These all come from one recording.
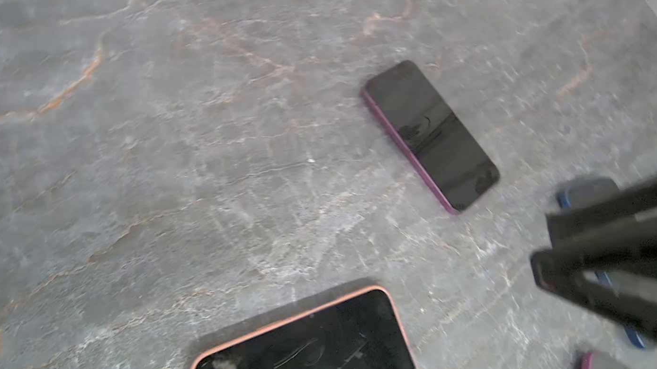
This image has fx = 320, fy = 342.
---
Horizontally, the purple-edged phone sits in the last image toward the right.
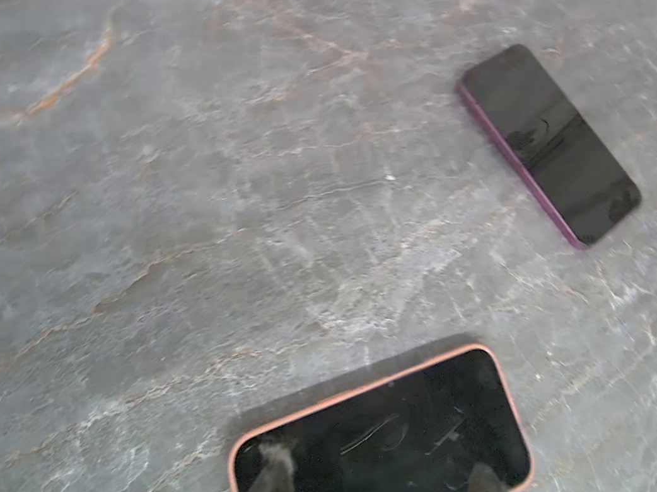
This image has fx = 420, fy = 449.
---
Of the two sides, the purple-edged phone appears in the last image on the right.
